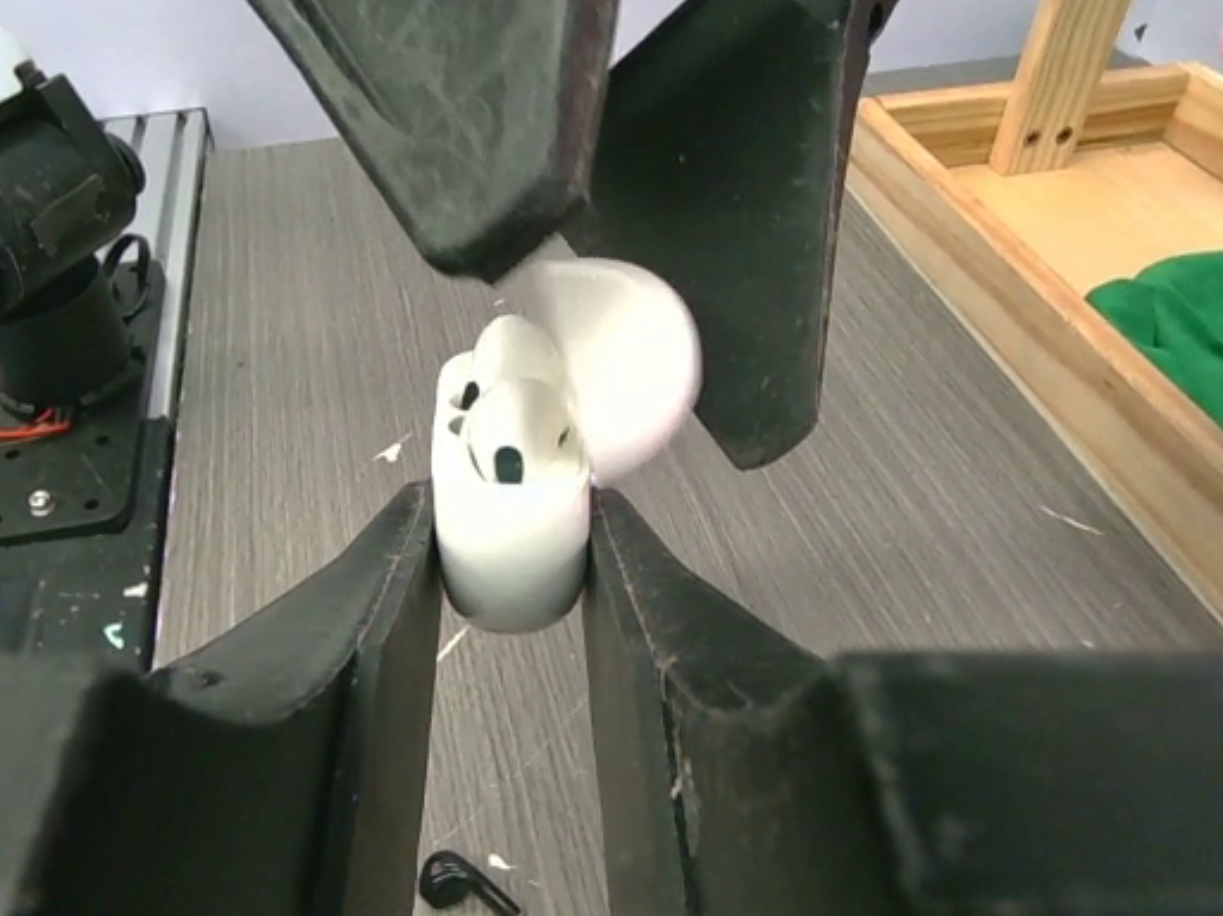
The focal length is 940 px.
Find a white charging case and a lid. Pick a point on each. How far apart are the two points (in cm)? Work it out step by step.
White charging case: pixel (568, 394), depth ≈ 12.0 cm
Lid: pixel (621, 325), depth ≈ 12.3 cm
Offset in the image plane ≈ 1.1 cm
Depth offset = 12.3 − 12.0 = 0.3 cm
Distance = √(offset in the image plane² + depth offset²) = √(1.1² + 0.3²) = 1.1 cm
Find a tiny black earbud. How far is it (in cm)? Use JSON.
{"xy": [451, 879], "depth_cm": 28.7}
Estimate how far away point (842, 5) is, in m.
0.141
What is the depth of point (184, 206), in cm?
59.3
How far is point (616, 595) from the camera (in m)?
0.098
